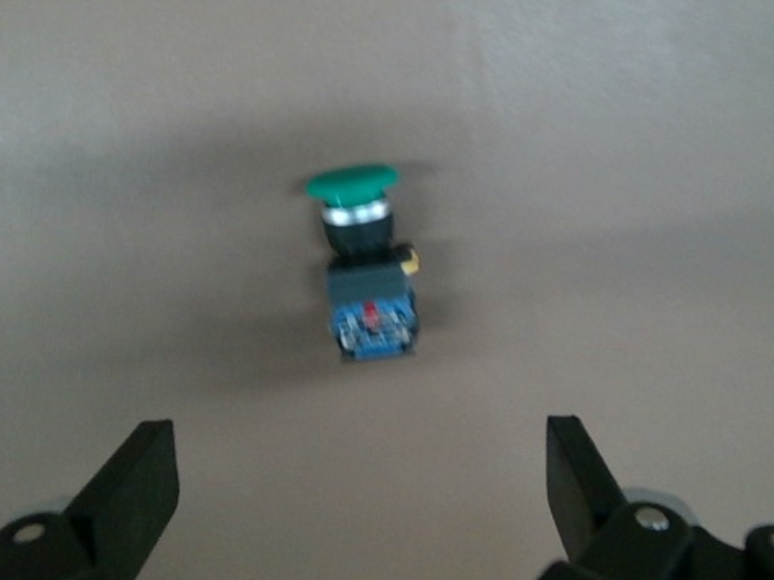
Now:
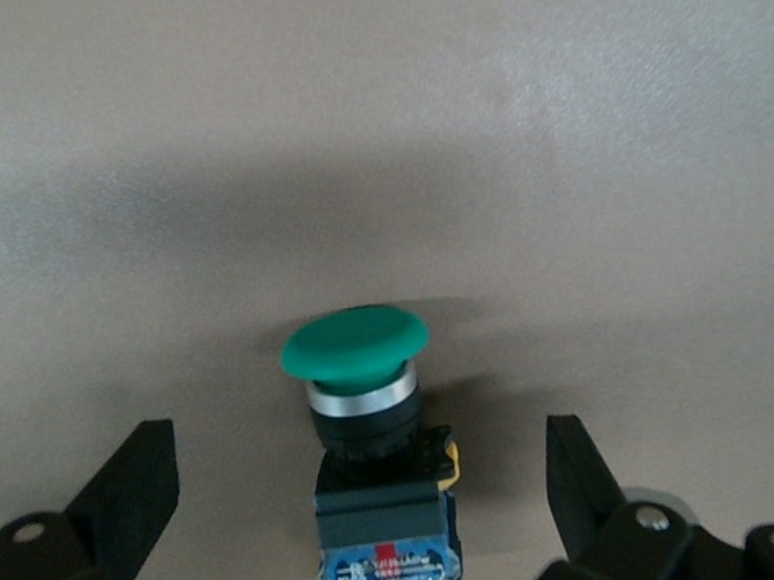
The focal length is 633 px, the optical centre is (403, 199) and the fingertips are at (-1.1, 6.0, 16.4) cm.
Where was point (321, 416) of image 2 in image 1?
[330, 226]
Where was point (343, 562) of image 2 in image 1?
[342, 314]
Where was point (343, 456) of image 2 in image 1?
[344, 250]
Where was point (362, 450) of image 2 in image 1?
[356, 246]
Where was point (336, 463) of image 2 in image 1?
[340, 254]
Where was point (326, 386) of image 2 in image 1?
[334, 205]
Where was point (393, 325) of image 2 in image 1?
[375, 173]
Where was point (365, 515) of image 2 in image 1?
[357, 282]
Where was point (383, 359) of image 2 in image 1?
[370, 187]
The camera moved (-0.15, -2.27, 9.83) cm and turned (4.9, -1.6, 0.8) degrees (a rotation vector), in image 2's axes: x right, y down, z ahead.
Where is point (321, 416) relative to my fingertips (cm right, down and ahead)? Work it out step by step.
Match in image 1: (330, 226)
Lens distortion: small
Without the rotation = (330, 226) rotated by (-4.9, 1.6, -0.8) degrees = (348, 281)
Parallax in y = 281 - 416 = -135 px
Pixels from centre = 281 - 199 = 82 px
Depth = (focal length · move down - pixels from centre · move ahead) / parallax = (633 · (-2.27) - 82 · 9.83) / (-135) = (-1436.91 - 806.06) / (-135) = -2242.97 / (-135) = 16.6 cm
Right of the camera = (x - centre x) · depth / focal length = (321 - 403) · 16.6 / 633 = -2.2 cm
Down from the camera = (y - centre y) · depth / focal length = (416 - 199) · 16.6 / 633 = 5.7 cm
Offset = (right, down, depth) - fingertips = (-2.2, 5.7, 16.6) - (-1.1, 6.0, 16.4) = (-1.1, -0.3, 0.2) cm
If I closed now, would that point be between the fingertips? yes
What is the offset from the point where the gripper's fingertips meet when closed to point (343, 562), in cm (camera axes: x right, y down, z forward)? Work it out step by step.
Match in image 1: (342, 314)
Lens distortion: small
Without the rotation = (342, 314) rotated by (-4.9, 1.6, -0.8) degrees = (361, 371)
Parallax in y = 371 - 562 = -191 px
Pixels from centre = 371 - 199 = 172 px
Depth = (focal length · move down - pixels from centre · move ahead) / parallax = (633 · (-2.27) - 172 · 9.83) / (-191) = (-1436.91 - 1690.76) / (-191) = -3127.67 / (-191) = 16.4 cm
Right of the camera = (x - centre x) · depth / focal length = (343 - 403) · 16.4 / 633 = -1.6 cm
Down from the camera = (y - centre y) · depth / focal length = (562 - 199) · 16.4 / 633 = 9.4 cm
Offset = (right, down, depth) - fingertips = (-1.6, 9.4, 16.4) - (-1.1, 6.0, 16.4) = (-0.5, 3.4, 0.0) cm
If I closed now, would that point be between the fingertips? no
